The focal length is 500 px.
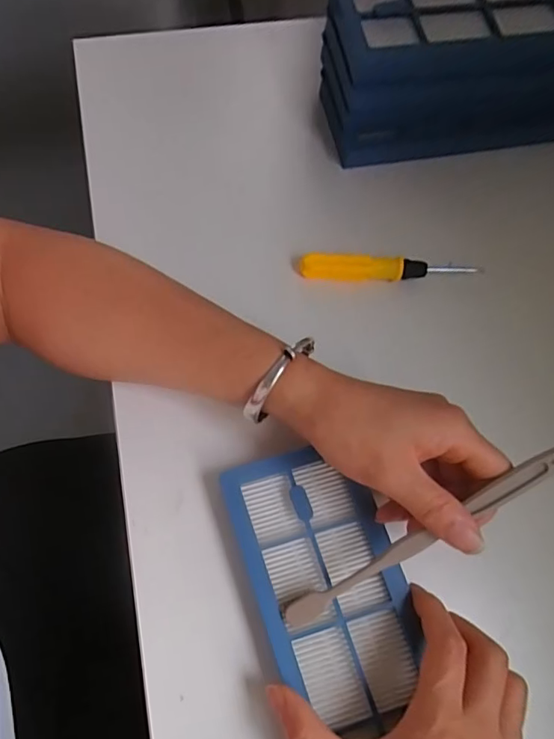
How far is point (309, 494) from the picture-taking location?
0.303m

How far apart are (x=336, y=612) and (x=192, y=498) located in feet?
0.366

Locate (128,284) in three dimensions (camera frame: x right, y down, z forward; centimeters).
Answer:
(-9.2, -5.0, 30.7)

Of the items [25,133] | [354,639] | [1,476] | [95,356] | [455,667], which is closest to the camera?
[455,667]

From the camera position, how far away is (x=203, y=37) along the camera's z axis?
1.630 feet

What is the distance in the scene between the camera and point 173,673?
0.862 feet

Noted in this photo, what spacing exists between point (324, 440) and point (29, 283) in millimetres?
198

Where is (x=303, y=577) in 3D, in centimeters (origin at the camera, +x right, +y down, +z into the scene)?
(1.6, 12.4, 28.1)

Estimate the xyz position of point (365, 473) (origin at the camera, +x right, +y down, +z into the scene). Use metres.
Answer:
(0.046, 0.057, 0.265)

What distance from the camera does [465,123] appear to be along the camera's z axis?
43.7 centimetres

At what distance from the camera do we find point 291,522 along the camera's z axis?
0.294 meters

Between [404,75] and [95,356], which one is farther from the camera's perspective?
[404,75]

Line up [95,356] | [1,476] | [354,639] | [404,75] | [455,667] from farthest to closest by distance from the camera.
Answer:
[1,476]
[404,75]
[95,356]
[354,639]
[455,667]

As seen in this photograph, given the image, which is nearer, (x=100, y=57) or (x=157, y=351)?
(x=157, y=351)

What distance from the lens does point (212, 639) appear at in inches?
10.79

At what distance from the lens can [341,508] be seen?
0.302m

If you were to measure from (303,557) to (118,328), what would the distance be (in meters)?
0.177

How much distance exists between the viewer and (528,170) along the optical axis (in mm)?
511

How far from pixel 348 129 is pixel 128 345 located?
0.247 meters

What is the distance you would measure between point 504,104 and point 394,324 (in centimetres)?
24.4

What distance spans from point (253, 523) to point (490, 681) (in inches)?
5.85

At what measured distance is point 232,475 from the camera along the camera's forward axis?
11.90 inches

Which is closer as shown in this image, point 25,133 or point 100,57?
point 100,57
